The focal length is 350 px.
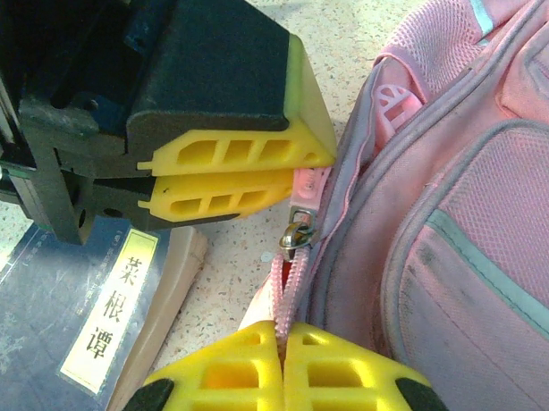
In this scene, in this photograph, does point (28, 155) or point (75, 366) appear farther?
point (75, 366)

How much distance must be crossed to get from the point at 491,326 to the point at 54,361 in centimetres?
23.0

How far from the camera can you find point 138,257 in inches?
8.39

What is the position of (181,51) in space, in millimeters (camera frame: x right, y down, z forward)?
(-23, -37, 85)

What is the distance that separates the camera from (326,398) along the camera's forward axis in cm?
5.8

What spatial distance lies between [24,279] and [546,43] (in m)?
0.354

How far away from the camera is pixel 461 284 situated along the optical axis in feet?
0.423

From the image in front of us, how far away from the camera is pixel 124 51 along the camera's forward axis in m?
0.088

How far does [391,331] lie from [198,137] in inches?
3.59

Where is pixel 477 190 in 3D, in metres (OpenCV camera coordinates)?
(0.086, -0.006, 0.146)

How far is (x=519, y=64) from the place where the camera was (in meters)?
0.185

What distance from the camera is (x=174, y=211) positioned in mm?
117

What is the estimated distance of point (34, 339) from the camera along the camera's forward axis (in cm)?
21.5

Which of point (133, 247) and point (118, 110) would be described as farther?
point (133, 247)

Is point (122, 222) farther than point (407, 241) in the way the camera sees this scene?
Yes

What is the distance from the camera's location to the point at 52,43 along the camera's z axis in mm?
80

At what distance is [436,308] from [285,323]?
0.229ft

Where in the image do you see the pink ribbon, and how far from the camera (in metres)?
(279, 292), 0.092 metres
